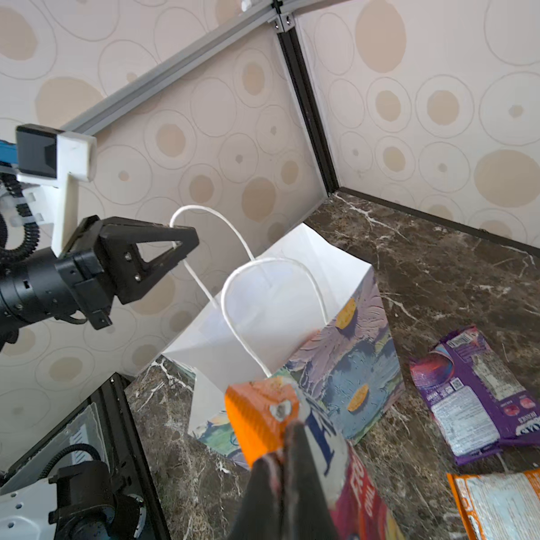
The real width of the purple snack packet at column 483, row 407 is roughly 11.2 cm.
